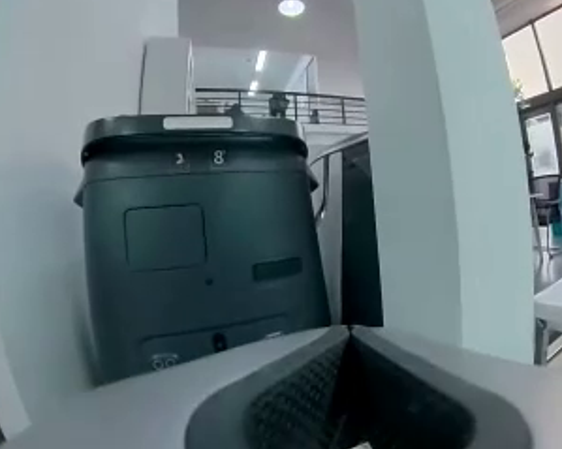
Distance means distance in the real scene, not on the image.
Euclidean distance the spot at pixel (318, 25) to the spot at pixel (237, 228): 584.9 centimeters
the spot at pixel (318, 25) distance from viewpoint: 483.2 centimeters
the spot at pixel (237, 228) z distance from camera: 61.1 centimeters
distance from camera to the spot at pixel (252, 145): 61.1 centimeters
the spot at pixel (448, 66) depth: 34.4 centimeters
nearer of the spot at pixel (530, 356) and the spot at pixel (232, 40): The spot at pixel (530, 356)
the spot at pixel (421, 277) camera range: 45.1 centimeters
